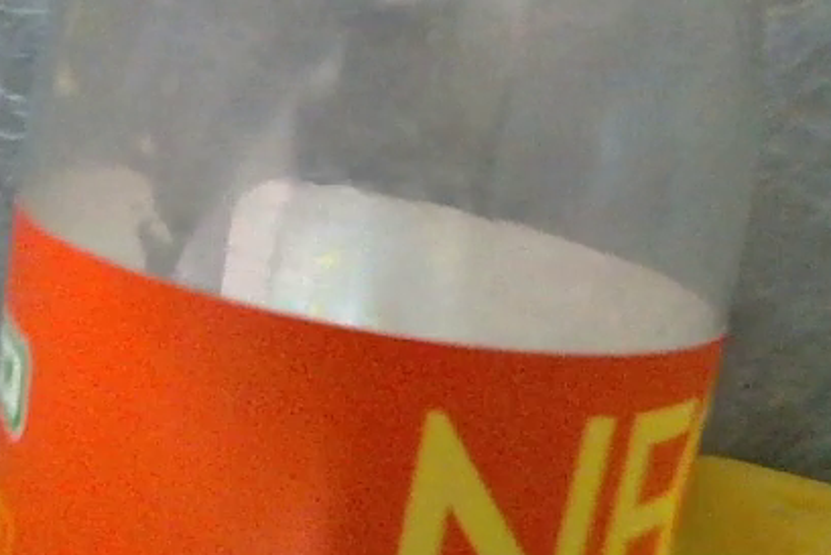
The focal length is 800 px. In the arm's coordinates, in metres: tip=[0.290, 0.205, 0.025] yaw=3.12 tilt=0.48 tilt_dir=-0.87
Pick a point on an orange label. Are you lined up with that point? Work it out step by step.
Orange label: at (252, 499)
Going straight down, the gripper lands at: (380, 462)
Offset right in the image ≈ 0.006 m, ignoring height (the point only appears left of the landing spot because of the viewpoint)
Offset up in the image ≈ 0.018 m, ignoring height (the point only appears below the landing spot because of the viewpoint)
Image right, in the arm's axes = (cos(yaw), sin(yaw)) = (cos(3.12), sin(3.12)) = (-1.000, 0.022)
Image up, in the arm's axes = (-sin(yaw), cos(yaw)) = (-0.022, -1.000)
Move = offset right × image right + offset up × image up = 0.006 × (-1.000, 0.022) + 0.018 × (-0.022, -1.000) = (-0.006, -0.018) m
Goal = tip + move = (0.290, 0.205) + (-0.006, -0.018) = (0.284, 0.187) m
Distance to move = √((-0.006)² + (-0.018)²) = 0.019 m
Lined up (within 0.02 m)? 0.019 < 0.02, so yes
